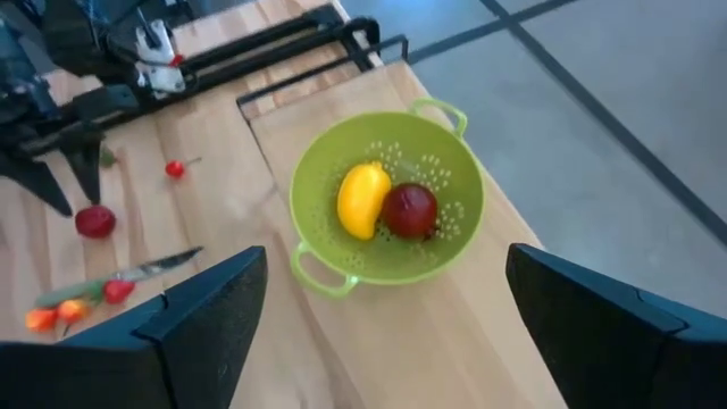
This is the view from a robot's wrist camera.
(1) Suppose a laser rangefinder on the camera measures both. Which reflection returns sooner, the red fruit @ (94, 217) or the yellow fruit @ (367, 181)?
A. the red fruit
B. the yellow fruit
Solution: B.
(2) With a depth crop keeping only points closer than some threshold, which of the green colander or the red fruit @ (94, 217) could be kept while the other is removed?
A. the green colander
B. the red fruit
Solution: A.
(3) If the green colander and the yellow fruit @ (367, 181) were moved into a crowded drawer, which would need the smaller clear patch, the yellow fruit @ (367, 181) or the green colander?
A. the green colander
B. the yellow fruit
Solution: B.
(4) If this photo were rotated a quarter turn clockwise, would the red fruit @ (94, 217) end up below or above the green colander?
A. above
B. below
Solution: A.
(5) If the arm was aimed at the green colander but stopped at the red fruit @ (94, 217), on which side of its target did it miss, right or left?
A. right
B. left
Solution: B.
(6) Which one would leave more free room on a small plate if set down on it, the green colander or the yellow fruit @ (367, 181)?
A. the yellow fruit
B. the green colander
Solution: A.
